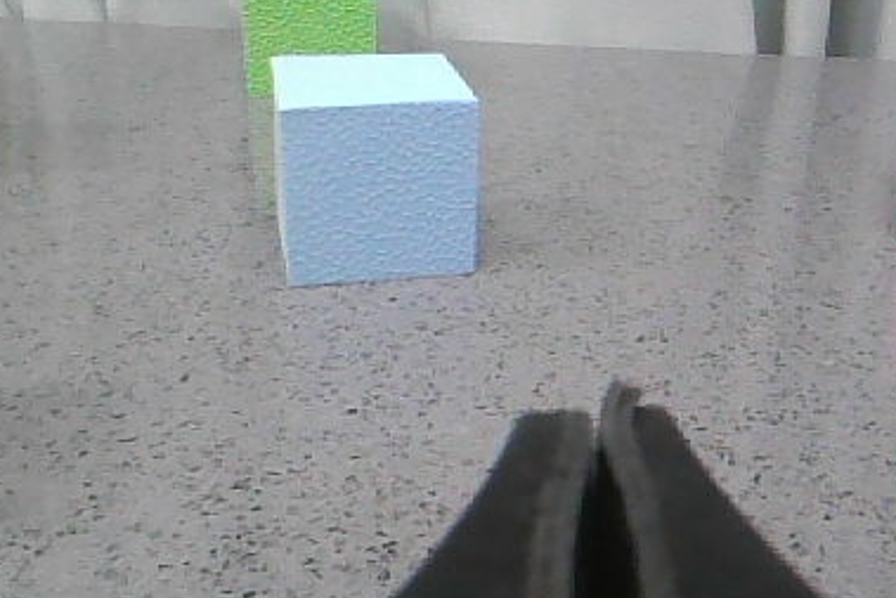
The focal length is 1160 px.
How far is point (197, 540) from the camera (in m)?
0.251
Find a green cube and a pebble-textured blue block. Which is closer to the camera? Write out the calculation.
Green cube: pixel (308, 17), depth ≈ 54.6 cm
Pebble-textured blue block: pixel (379, 166), depth ≈ 35.9 cm
Depths: 35.9 < 54.6
Closer to the camera: pebble-textured blue block
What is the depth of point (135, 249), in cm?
38.7
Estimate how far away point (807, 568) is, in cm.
25.1
